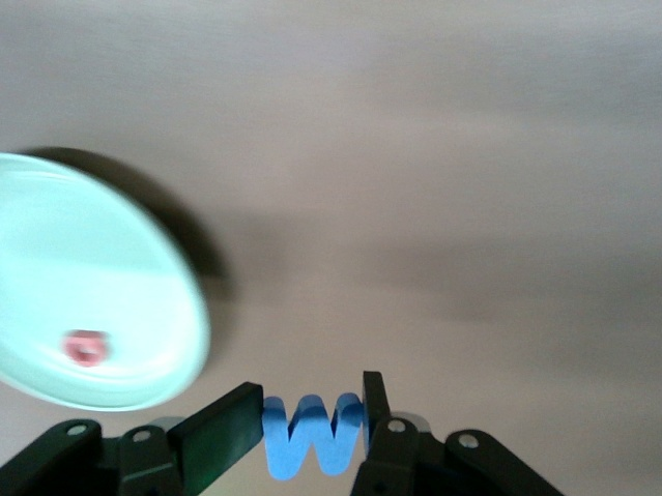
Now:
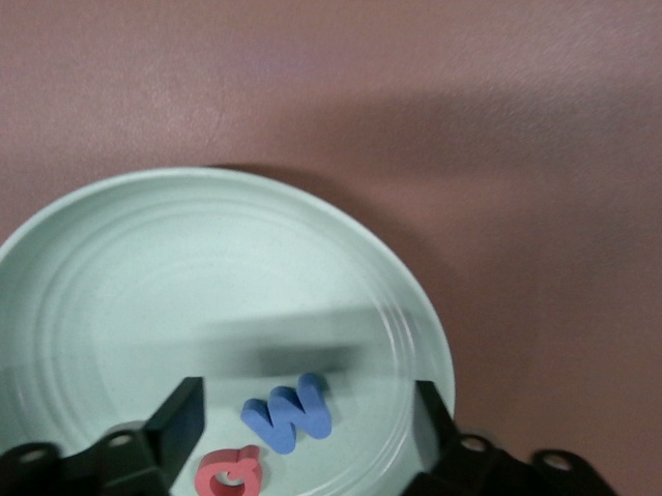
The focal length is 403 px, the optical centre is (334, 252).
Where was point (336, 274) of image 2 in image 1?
[147, 235]
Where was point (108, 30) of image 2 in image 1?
out of view
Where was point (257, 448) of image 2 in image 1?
[105, 334]
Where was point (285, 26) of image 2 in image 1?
[106, 67]
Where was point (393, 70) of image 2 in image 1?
[180, 109]
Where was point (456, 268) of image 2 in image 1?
[230, 245]
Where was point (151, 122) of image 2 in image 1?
[23, 114]
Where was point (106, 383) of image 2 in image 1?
[5, 275]
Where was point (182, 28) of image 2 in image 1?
[38, 56]
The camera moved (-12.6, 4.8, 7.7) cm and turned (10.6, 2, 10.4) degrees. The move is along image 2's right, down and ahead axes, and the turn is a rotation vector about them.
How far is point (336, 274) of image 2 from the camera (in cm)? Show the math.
Same point in image 1: (147, 235)
Lens distortion: small
Corrected for the turn = (147, 235) rotated by (-10.6, -2, -10.4) degrees = (133, 347)
Disparity in x = 133 - 336 = -203 px
Pixels from centre = 133 - 334 = -201 px
Depth = (focal length * move right - pixels from centre * move ahead) / disparity = (403 * (-12.6) - (-201) * 7.7) / (-203) = (-5077.8 - (-1547.7)) / (-203) = -3530.1 / (-203) = 17.4 cm
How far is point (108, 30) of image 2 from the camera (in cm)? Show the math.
Same point in image 1: out of view, so can't triangulate
Depth by eye: about 14.8 cm
